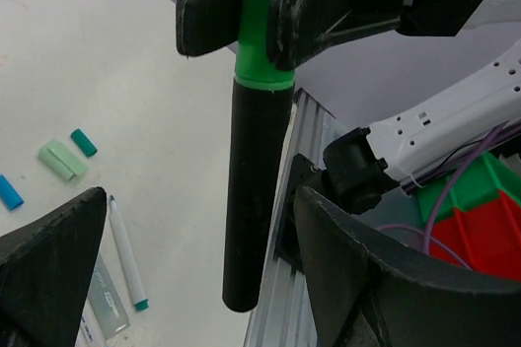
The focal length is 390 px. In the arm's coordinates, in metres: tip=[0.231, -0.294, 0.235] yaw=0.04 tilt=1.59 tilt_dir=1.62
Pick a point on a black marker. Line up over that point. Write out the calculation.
Black marker: pixel (255, 184)
Where the gripper would land: (45, 334)
Offset right in the picture ≈ -0.007 m, after correcting for the viewing angle (in raw pixels, the point is right of the landing spot)
Offset up in the picture ≈ -0.022 m, after correcting for the viewing angle (in raw pixels, the point is above the landing spot)
Picture right, in the arm's axes = (cos(yaw), sin(yaw)) = (cos(0.04), sin(0.04)) = (0.999, 0.040)
Picture up, in the arm's axes = (-sin(yaw), cos(yaw)) = (-0.040, 0.999)
Move = offset right · picture right + offset up · picture up = -0.007 · (0.999, 0.040) + (-0.022) · (-0.040, 0.999) = (-0.006, -0.022) m
Goal = tip + move = (0.231, -0.294) + (-0.006, -0.022) = (0.225, -0.316) m
Distance to move = √((-0.006)² + (-0.022)²) = 0.023 m
Lined up before moving (within 0.02 m)? 0.023 ≥ 0.02, so no
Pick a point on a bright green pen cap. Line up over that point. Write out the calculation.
Bright green pen cap: pixel (259, 17)
Where the gripper would land: (45, 334)
Offset right in the picture ≈ -0.030 m, after correcting for the viewing angle (in raw pixels, the point is right of the landing spot)
Offset up in the picture ≈ -0.003 m
Picture right, in the arm's axes = (cos(yaw), sin(yaw)) = (cos(0.04), sin(0.04)) = (0.999, 0.040)
Picture up, in the arm's axes = (-sin(yaw), cos(yaw)) = (-0.040, 0.999)
Move = offset right · picture right + offset up · picture up = -0.030 · (0.999, 0.040) + (-0.003) · (-0.040, 0.999) = (-0.030, -0.004) m
Goal = tip + move = (0.231, -0.294) + (-0.030, -0.004) = (0.201, -0.298) m
Distance to move = √((-0.030)² + (-0.004)²) = 0.030 m
Lined up before moving (within 0.02 m)? 0.030 ≥ 0.02, so no
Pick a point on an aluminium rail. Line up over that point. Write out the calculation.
Aluminium rail: pixel (274, 303)
Where the gripper would land: (45, 334)
Offset right in the picture ≈ 0.235 m
Offset up in the picture ≈ 0.066 m
Picture right, in the arm's axes = (cos(yaw), sin(yaw)) = (cos(0.04), sin(0.04)) = (0.999, 0.040)
Picture up, in the arm's axes = (-sin(yaw), cos(yaw)) = (-0.040, 0.999)
Move = offset right · picture right + offset up · picture up = 0.235 · (0.999, 0.040) + 0.066 · (-0.040, 0.999) = (0.232, 0.075) m
Goal = tip + move = (0.231, -0.294) + (0.232, 0.075) = (0.463, -0.219) m
Distance to move = √(0.232² + 0.075²) = 0.244 m
Lined up before moving (within 0.02 m)? 0.244 ≥ 0.02, so no
